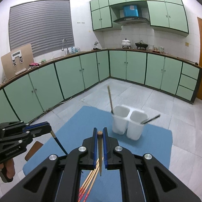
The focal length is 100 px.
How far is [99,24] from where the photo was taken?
190.6cm

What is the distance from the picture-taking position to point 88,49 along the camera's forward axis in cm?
227.6

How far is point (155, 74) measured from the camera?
5.391 ft

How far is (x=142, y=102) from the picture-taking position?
1.477 metres

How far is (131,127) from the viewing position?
1.182ft

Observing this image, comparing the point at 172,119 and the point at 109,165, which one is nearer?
the point at 109,165

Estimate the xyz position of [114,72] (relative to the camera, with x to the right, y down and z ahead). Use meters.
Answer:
(0.337, -0.713, 2.341)

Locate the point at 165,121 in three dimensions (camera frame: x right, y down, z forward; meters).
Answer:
(0.890, 0.268, 1.081)

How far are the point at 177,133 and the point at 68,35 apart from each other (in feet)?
8.831

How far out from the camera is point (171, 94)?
1.565 m

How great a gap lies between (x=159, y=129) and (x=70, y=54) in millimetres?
1900

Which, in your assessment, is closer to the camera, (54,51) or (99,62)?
(54,51)

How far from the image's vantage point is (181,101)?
4.591 ft

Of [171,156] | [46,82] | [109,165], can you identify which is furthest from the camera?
[46,82]

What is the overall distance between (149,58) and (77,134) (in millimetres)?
1851

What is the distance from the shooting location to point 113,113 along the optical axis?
0.381 m

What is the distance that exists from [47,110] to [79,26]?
81.65 inches
